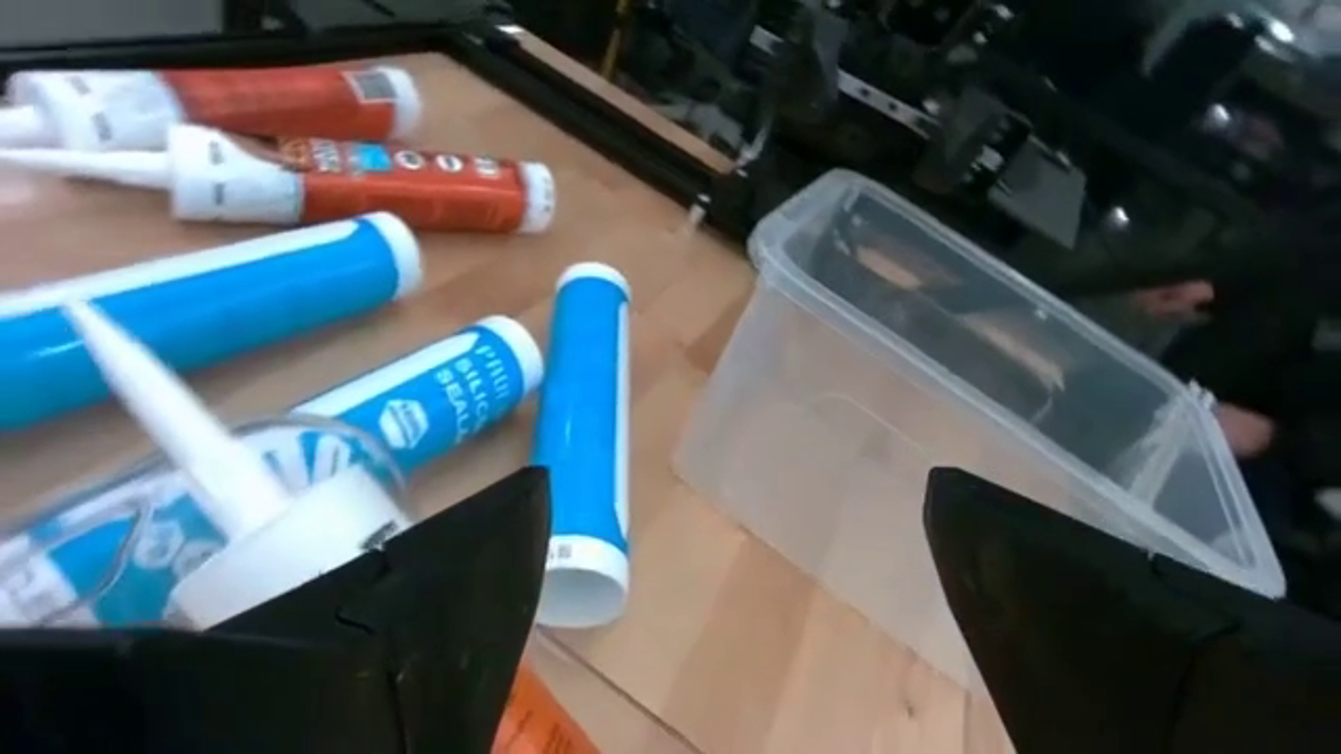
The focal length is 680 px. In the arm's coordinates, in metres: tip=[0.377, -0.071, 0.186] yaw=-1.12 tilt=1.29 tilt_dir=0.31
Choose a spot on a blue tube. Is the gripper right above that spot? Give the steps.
Blue tube: pixel (216, 302)
Where the gripper would land: below the picture
Gap right in the picture ≈ -0.157 m
Gap up in the picture ≈ 0.174 m
Picture right, in the arm's axes = (cos(yaw), sin(yaw)) = (cos(-1.12), sin(-1.12)) = (0.436, -0.900)
Picture up, in the arm's axes = (-sin(yaw), cos(yaw)) = (0.900, 0.436)
Move = gap right × picture right + gap up × picture up = -0.157 × (0.436, -0.900) + 0.174 × (0.900, 0.436) = (0.088, 0.217) m
Target = tip + move = (0.377, -0.071) + (0.088, 0.217) = (0.465, 0.146) m
Length of the move = √(0.088² + 0.217²) = 0.234 m
Lined up (within 0.02 m)? 0.234 ≥ 0.02, so no
